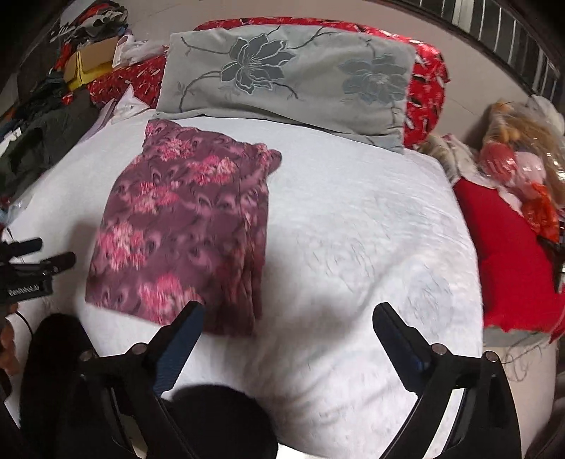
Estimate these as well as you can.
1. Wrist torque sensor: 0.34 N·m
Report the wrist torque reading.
0.34 N·m
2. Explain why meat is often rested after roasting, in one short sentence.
Resting lets the juices settle back through the meat, so less is lost when it is cut.
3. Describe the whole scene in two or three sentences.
A wide-angle view looks down on a white-covered surface like a bed, with a maroon floral cloth on its left side and a grey floral cloth draped at the far end. Black gripper parts reach in from the bottom edge, and more black equipment shows at the left. Dark clutter is piled at the far left, while a red cushion-like item and some plastic bags are on the right.
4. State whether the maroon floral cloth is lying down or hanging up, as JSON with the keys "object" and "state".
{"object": "maroon floral cloth", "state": "lying down"}
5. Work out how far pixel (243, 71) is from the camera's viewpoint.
approx. 0.374 metres
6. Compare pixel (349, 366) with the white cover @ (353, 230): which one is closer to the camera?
pixel (349, 366)
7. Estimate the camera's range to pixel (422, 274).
approx. 0.238 metres
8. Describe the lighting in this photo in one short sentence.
The scene is brightly and fairly evenly lit, with only soft shadows.
